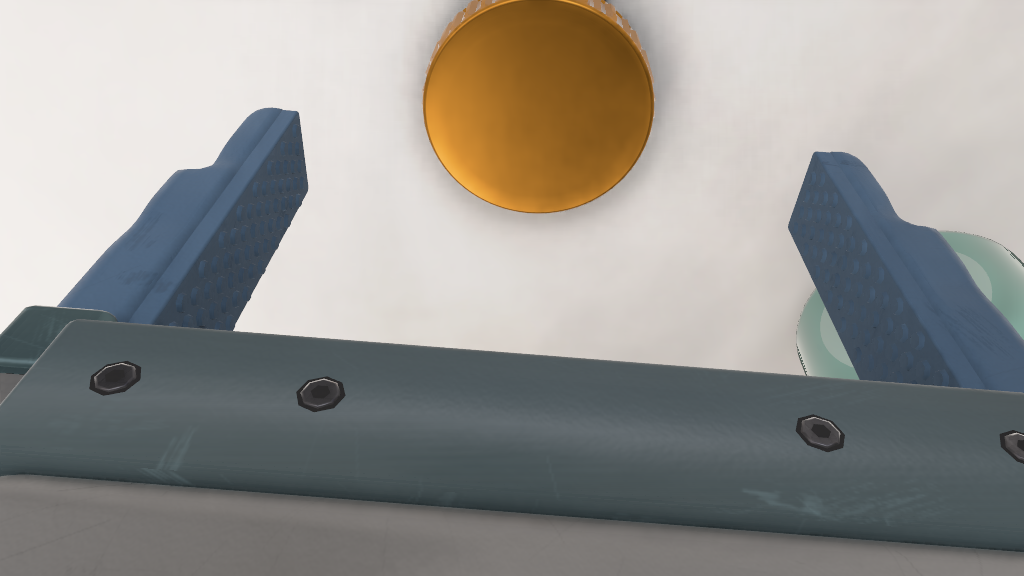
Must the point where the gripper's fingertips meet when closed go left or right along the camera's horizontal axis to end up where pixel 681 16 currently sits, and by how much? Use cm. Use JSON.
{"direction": "right", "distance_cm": 3.2}

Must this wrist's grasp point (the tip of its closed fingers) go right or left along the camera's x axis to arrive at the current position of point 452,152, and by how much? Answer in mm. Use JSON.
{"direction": "left", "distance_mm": 24}

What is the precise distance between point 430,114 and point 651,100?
0.179ft

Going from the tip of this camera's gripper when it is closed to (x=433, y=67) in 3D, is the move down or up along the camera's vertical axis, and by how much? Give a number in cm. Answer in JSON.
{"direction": "up", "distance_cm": 2.6}

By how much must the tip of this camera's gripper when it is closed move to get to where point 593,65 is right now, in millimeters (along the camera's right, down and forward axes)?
(10, -26, 8)

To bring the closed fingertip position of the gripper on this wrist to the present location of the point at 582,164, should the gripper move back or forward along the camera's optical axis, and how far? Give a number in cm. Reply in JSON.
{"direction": "forward", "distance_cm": 2.4}

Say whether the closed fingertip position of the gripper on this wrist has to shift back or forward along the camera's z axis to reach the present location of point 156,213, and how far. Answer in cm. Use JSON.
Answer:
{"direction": "back", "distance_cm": 4.2}

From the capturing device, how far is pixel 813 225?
15.2 centimetres

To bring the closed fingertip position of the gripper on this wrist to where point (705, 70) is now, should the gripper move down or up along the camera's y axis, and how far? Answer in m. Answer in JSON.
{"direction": "up", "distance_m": 0.029}

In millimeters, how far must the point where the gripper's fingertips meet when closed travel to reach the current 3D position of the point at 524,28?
34

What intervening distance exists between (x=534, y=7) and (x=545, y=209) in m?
0.05

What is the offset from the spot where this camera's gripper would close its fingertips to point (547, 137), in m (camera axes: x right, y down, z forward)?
(0.000, -0.012, 0.020)

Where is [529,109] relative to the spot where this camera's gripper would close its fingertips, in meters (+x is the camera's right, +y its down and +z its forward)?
(-0.005, -0.018, 0.016)

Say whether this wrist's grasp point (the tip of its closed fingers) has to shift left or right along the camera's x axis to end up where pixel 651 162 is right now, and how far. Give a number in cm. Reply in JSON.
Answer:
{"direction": "right", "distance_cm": 3.0}

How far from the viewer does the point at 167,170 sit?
0.682 ft

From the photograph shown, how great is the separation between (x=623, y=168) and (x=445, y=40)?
5.5cm

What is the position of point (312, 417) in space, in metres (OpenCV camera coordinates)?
(-0.019, 0.013, 0.070)

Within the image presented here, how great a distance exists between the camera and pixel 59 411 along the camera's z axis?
0.07 m

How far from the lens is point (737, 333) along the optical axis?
235 mm

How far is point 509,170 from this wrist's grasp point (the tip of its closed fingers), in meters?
0.03
